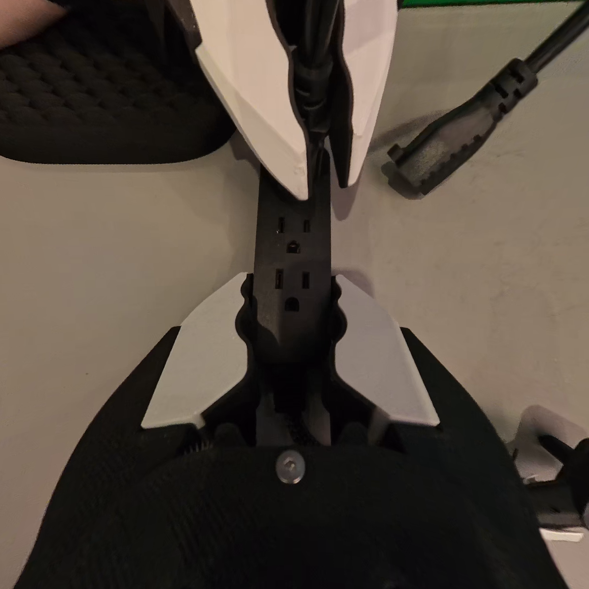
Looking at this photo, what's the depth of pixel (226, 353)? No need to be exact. 3 inches.
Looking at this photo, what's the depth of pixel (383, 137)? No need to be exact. 7 inches.
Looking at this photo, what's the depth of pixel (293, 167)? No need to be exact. 4 inches.
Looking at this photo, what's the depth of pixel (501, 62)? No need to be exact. 7 inches.
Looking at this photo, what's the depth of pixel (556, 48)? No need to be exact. 4 inches.
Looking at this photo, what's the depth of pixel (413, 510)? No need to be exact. 2 inches.
